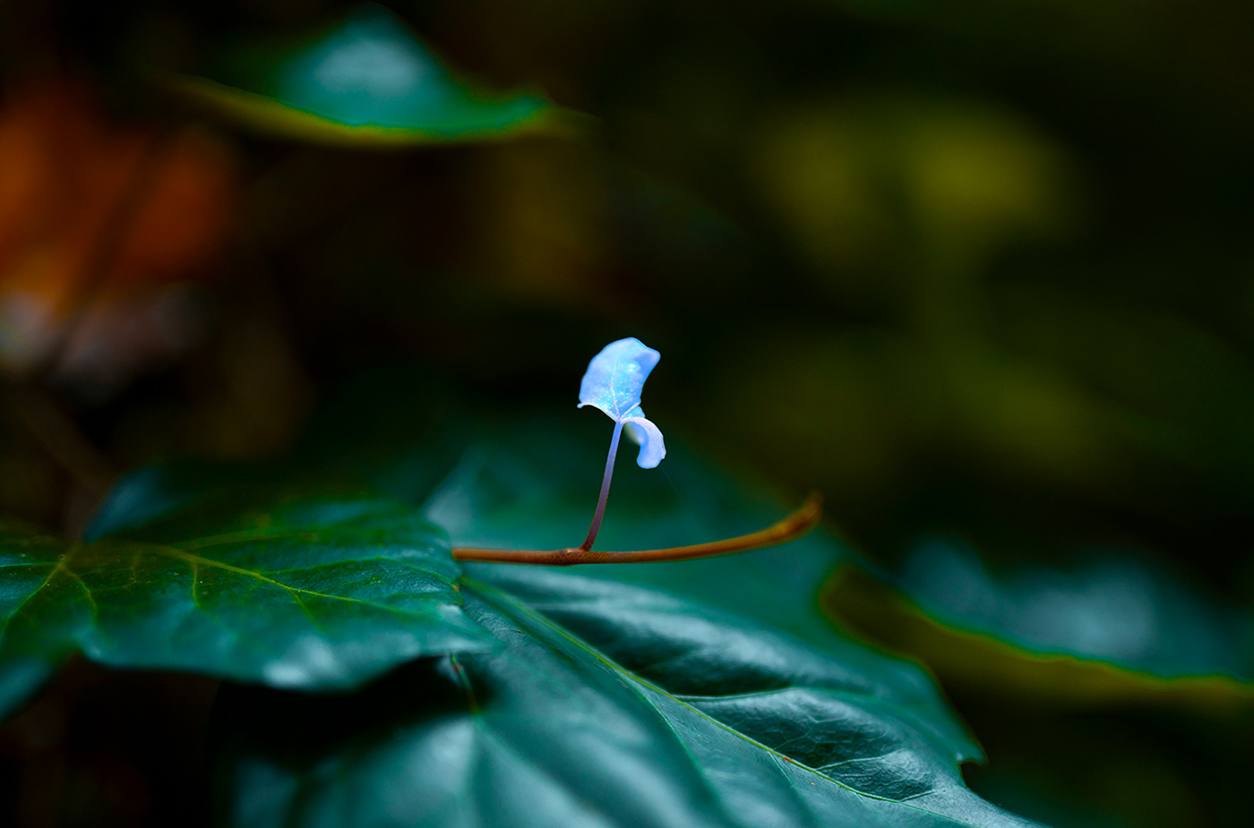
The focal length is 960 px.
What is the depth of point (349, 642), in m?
0.075
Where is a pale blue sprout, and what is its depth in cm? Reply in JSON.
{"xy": [622, 407], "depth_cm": 9.2}
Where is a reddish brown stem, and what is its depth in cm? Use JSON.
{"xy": [658, 555], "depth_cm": 9.3}
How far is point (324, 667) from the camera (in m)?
0.073
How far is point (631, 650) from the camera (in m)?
0.097
